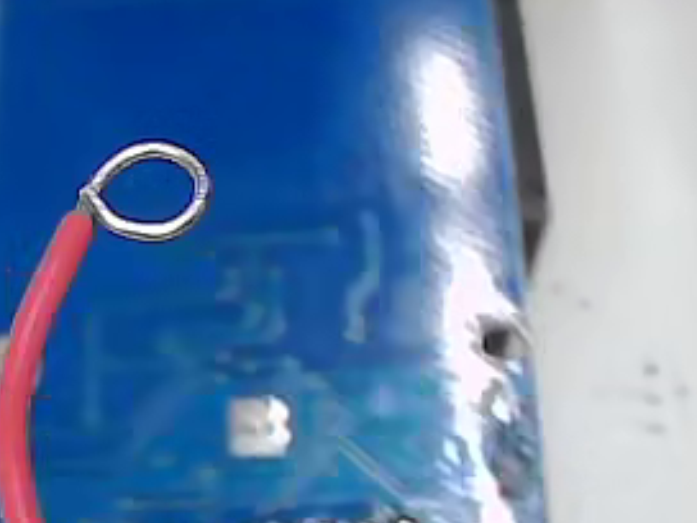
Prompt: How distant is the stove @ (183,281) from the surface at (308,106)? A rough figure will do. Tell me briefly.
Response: No stove in view, so I can't say.

